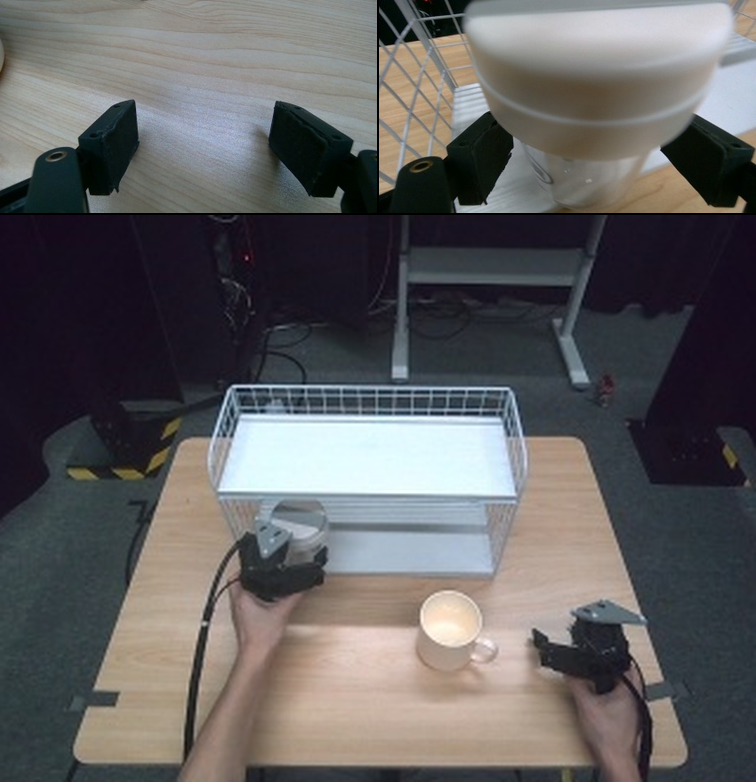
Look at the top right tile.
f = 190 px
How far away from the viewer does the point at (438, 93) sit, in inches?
6.7 inches.

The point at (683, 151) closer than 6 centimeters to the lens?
No.

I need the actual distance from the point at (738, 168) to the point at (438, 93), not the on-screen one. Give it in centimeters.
20.4 centimeters.

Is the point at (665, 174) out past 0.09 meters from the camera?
Yes.

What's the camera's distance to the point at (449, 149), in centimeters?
6.4 centimeters.

